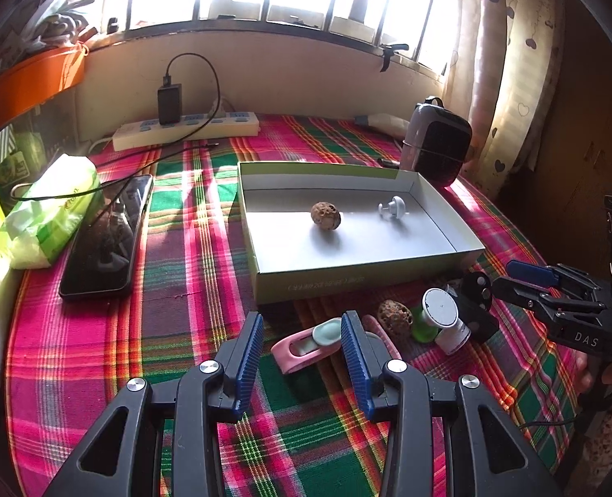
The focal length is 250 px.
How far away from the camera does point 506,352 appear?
175mm

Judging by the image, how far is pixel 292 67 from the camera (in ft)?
1.43

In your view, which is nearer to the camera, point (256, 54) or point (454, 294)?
point (454, 294)

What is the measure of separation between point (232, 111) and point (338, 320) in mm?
488

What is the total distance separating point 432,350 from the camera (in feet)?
0.56

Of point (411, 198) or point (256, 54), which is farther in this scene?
point (256, 54)

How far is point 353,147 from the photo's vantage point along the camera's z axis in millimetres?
439

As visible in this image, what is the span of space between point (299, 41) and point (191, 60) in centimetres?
22.2

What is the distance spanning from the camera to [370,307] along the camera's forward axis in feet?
0.62

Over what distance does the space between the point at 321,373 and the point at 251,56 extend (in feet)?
1.78

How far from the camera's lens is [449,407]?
2.39 inches

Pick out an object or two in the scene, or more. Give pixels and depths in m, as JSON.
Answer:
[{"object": "walnut", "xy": [326, 216], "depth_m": 0.224}, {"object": "pink clip", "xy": [302, 347], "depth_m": 0.140}, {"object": "plaid-covered counter", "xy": [186, 263], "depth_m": 0.187}, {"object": "shallow box", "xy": [359, 280], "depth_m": 0.185}, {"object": "white knob", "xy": [392, 208], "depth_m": 0.272}]

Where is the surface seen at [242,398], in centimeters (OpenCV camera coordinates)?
(-2.1, 4.9, 7.0)

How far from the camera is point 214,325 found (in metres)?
0.16

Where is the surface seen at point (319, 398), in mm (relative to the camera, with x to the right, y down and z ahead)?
(8, 92, 135)

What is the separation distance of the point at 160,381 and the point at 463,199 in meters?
0.50

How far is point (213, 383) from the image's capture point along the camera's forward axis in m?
0.07

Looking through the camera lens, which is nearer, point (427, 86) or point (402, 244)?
point (402, 244)
